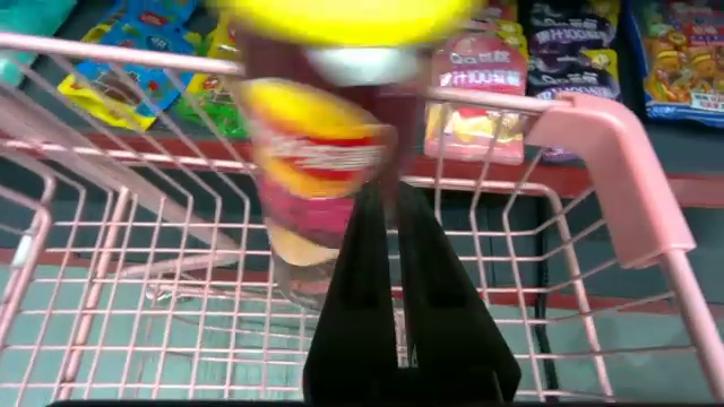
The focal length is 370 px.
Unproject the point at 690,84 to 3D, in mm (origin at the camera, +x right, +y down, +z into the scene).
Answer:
(360, -136, 399)

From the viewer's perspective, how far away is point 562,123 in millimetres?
169

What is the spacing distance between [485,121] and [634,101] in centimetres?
18.9

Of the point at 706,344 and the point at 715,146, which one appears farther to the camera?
the point at 715,146

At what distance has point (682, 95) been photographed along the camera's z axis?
1.295 feet

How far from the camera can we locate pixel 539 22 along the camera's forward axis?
47.4 cm

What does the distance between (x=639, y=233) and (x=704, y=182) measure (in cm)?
34.2

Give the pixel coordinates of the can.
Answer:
(322, 147)

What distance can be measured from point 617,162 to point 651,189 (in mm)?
19

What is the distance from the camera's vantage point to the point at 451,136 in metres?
0.395

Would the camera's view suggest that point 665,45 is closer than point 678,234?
No

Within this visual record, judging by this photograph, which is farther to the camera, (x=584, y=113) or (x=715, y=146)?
(x=715, y=146)

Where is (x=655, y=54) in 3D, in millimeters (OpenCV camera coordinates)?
(340, -177, 421)

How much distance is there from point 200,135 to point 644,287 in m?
0.869

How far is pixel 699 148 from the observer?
0.393 meters

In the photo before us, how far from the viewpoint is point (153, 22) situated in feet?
1.385

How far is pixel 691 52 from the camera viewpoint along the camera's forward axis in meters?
0.419

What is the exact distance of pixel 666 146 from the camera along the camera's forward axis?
1.296 feet
